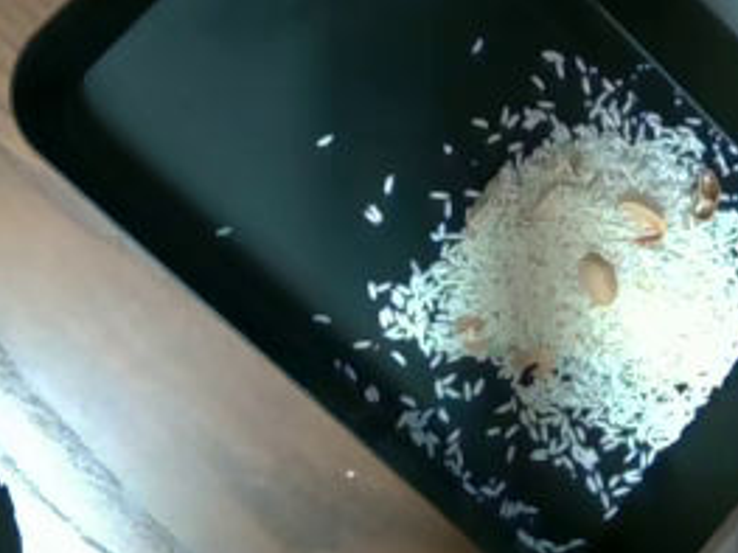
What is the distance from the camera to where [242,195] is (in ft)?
1.044

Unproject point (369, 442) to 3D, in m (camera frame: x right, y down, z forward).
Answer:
(0.000, 0.052, 0.299)

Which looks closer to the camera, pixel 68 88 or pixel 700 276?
pixel 68 88

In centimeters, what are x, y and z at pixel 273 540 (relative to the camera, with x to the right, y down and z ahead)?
(-3.3, 9.1, 32.9)

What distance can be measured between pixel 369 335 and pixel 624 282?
0.323ft

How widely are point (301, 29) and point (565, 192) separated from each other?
11.3 centimetres

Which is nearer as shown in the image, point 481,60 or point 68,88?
point 68,88

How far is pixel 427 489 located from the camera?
0.944ft

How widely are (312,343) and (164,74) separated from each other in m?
0.107

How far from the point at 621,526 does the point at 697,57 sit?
176 millimetres

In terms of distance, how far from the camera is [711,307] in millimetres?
348

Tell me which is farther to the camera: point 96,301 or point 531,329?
point 531,329

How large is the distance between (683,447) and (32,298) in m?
0.242

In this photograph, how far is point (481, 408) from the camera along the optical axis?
336 mm

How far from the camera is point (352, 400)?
12.89 inches

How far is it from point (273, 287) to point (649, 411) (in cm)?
14.9

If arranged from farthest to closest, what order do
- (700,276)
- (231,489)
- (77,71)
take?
(700,276) > (231,489) > (77,71)

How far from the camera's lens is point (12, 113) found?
28.1 cm

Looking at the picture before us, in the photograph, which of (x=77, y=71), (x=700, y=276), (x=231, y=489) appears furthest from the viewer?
(x=700, y=276)

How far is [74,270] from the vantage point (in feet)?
1.023

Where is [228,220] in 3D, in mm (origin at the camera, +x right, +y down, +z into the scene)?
(-48, -20, 318)

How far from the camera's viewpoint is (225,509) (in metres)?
0.325

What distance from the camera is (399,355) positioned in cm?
33.0
